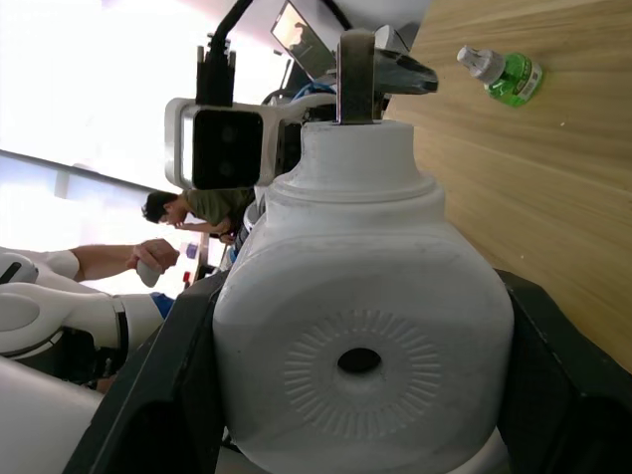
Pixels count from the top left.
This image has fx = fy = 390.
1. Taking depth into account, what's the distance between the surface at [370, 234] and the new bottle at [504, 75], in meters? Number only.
0.36
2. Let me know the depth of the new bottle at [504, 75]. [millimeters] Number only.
355
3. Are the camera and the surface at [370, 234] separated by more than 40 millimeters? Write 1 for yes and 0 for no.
1
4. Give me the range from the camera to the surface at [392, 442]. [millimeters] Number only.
77
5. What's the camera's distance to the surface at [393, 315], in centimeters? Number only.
7
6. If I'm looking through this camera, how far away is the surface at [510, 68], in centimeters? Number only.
35
